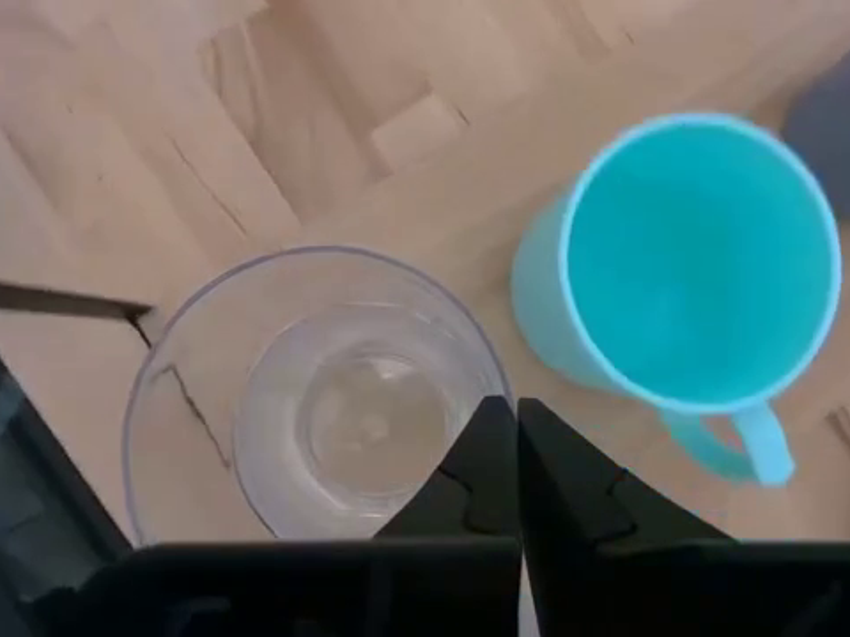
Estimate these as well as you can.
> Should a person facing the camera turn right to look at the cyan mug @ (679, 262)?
no
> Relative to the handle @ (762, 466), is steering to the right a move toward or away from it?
toward
